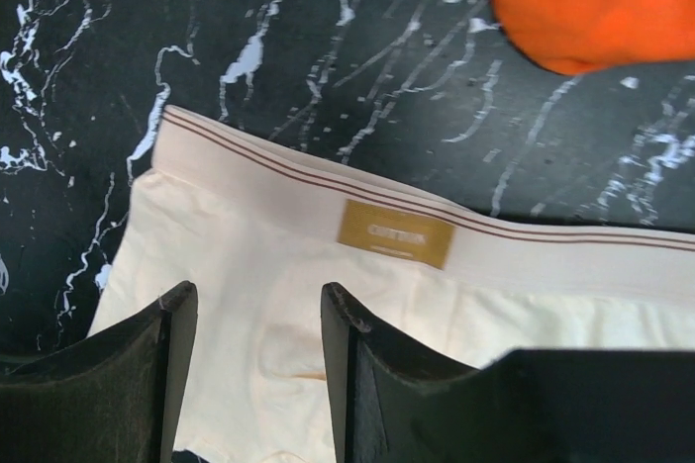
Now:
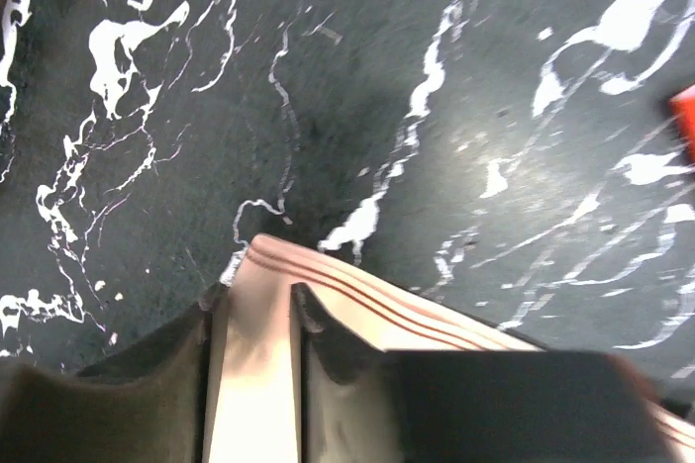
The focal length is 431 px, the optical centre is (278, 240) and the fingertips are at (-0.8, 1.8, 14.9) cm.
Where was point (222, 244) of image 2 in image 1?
[148, 88]
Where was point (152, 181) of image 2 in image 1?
[91, 38]
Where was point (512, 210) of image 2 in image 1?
[359, 34]
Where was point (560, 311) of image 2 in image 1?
[401, 116]
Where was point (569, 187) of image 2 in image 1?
[399, 11]
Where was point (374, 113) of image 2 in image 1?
out of view
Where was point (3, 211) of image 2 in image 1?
out of view
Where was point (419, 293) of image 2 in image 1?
[297, 113]
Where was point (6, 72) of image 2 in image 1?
out of view
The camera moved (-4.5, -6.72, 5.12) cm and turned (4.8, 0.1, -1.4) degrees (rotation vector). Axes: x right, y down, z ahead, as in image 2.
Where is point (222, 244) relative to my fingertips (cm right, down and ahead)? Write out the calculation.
Match in image 1: (148, 88)
Lens distortion: small
With the camera's turn undone = (148, 88) rotated by (-4.8, -0.1, 1.4) degrees = (154, 124)
Parallax in y = 124 - 244 = -120 px
Pixels from centre = 124 - 240 = -116 px
Depth = (focal length * move down - pixels from centre * move ahead) / parallax = (431 * (-6.72) - (-116) * 5.12) / (-120) = (-2896.32 - (-593.92)) / (-120) = -2302.4 / (-120) = 19.2 cm
Right of the camera = (x - centre x) * depth / focal length = (222 - 278) * 19.2 / 431 = -2.5 cm
Down from the camera = (y - centre y) * depth / focal length = (244 - 240) * 19.2 / 431 = 0.2 cm
From the fingertips = (right, down, depth) - fingertips = (-2.5, 0.2, 19.2) - (-0.8, 1.8, 14.9) = (-1.7, -1.6, 4.3) cm
Between the fingers? no
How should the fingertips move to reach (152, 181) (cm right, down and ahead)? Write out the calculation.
Match in image 1: (91, 38)
Lens distortion: small
With the camera's turn undone = (91, 38) rotated by (-4.8, -0.1, 1.4) degrees = (101, 76)
Parallax in y = 76 - 181 = -105 px
Pixels from centre = 76 - 240 = -164 px
Depth = (focal length * move down - pixels from centre * move ahead) / parallax = (431 * (-6.72) - (-164) * 5.12) / (-105) = (-2896.32 - (-839.68)) / (-105) = -2056.64 / (-105) = 19.6 cm
Right of the camera = (x - centre x) * depth / focal length = (152 - 278) * 19.6 / 431 = -5.7 cm
Down from the camera = (y - centre y) * depth / focal length = (181 - 240) * 19.6 / 431 = -2.7 cm
From the fingertips = (right, down, depth) - fingertips = (-5.7, -2.7, 19.6) - (-0.8, 1.8, 14.9) = (-4.9, -4.5, 4.7) cm
Between the fingers? no
